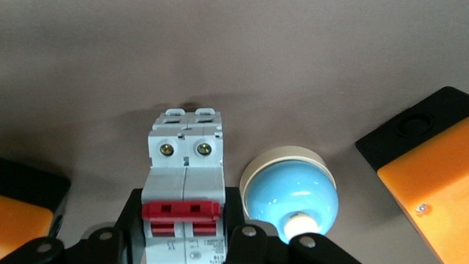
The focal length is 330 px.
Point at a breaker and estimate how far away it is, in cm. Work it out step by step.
Position in the image: (183, 192)
Edge pixels: (142, 195), (225, 192)
Apparent size = √((225 − 142)² + (195 − 192)²) = 83 px
Physical size ≈ 3.5 cm
Distance = focal length × physical size ÷ apparent size = 330 × 3.5 ÷ 83 = 13.9 cm
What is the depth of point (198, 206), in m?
0.136
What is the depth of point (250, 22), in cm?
19.4
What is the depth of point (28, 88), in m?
0.207
